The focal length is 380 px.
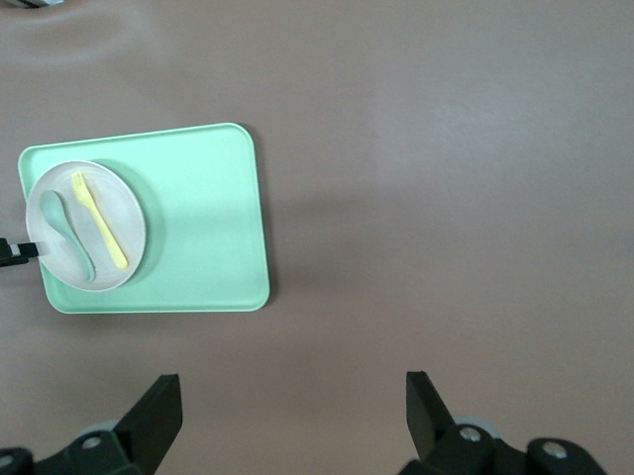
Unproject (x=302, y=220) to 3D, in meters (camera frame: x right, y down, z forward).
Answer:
(-0.023, -0.026, 0.525)

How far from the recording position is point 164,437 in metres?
0.13

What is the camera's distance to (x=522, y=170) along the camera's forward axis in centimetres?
46.2

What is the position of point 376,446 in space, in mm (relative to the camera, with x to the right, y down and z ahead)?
(86, 312, 570)

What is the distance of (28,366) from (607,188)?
3.030ft

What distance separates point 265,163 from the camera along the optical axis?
519mm

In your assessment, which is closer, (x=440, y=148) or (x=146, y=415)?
(x=146, y=415)

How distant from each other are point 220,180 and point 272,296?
0.18 m

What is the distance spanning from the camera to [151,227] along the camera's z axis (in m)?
0.57

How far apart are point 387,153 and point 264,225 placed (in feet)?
0.63

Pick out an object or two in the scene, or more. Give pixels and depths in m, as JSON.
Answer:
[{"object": "tray", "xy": [198, 228], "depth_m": 0.553}]

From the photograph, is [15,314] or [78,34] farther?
[15,314]

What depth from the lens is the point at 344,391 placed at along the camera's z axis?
563 mm

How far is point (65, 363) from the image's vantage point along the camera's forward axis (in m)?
0.65

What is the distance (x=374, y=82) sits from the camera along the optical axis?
47.4 centimetres

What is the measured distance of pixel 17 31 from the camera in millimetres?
547

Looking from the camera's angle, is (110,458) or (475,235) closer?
(110,458)

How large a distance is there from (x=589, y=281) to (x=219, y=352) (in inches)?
20.43
